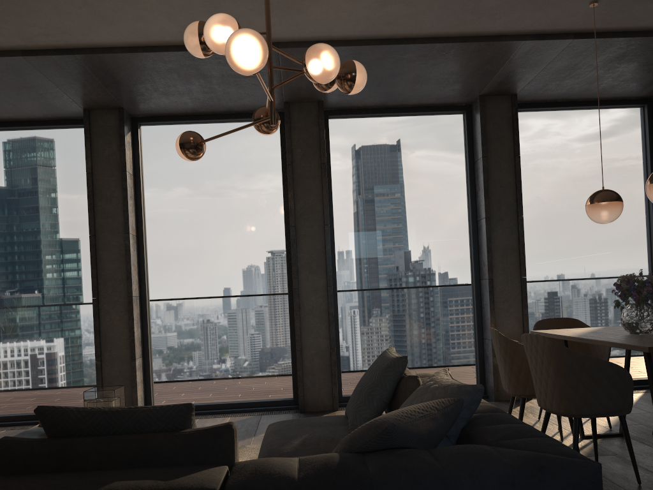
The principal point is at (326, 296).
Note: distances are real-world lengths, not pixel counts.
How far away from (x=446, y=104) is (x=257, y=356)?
3.21 metres

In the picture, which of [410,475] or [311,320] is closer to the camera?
[410,475]

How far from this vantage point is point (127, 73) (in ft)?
15.1

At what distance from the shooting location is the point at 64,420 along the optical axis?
1.85 m

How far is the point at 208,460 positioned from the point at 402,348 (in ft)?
13.5

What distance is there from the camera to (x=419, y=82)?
5.12 metres

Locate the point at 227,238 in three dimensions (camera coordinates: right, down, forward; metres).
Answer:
(-1.01, -0.58, 5.71)

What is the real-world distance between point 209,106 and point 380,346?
2.91 meters

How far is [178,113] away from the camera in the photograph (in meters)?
5.63

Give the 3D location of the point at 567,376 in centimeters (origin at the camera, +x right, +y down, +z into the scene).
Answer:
(128, 43, 300)

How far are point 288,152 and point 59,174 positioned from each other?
7.62 feet

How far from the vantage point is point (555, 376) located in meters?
3.04

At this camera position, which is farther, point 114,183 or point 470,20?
point 114,183

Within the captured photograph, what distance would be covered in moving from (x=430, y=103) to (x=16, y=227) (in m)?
4.33

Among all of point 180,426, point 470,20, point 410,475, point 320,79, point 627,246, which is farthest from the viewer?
point 627,246

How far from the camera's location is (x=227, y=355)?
570cm

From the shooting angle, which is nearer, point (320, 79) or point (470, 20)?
point (320, 79)

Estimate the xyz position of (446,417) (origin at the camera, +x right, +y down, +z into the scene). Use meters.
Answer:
(0.43, 0.44, 2.03)

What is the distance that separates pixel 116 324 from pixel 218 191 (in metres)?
1.65

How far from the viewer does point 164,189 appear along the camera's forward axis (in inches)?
224

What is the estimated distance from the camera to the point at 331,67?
9.01 feet

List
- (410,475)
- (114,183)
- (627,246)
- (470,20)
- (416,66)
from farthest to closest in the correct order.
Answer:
(627,246) > (114,183) > (416,66) > (470,20) > (410,475)

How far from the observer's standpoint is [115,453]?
1794 mm
